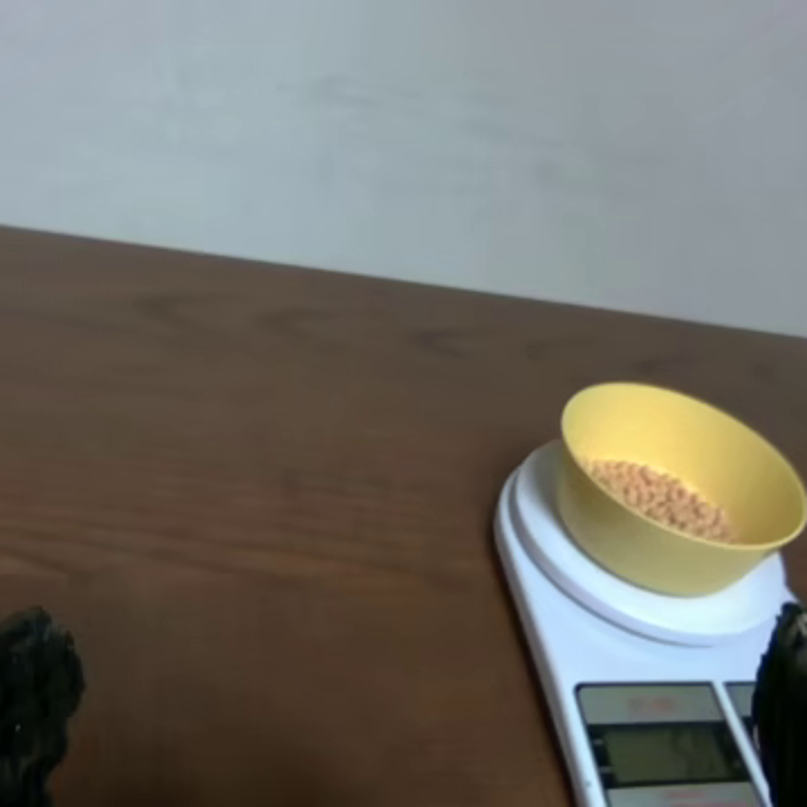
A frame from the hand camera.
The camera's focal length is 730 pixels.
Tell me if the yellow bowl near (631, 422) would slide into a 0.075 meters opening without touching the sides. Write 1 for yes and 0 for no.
0

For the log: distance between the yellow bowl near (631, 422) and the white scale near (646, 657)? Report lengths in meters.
I get 0.128 meters.

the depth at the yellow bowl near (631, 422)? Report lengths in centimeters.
It's about 39.4 centimeters away.

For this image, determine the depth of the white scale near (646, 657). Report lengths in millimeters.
The depth is 314 millimeters.

